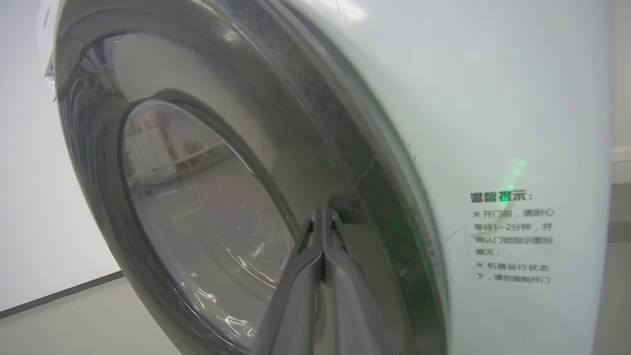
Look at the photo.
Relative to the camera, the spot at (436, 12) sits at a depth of 101 mm.
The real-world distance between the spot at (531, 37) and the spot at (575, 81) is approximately 23 mm.
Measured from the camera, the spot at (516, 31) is 88 mm away.
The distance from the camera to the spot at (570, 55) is 82 mm.
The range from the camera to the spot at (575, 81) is 85 mm.
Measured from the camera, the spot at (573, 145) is 91 mm away.
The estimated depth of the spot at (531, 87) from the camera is 92 mm.
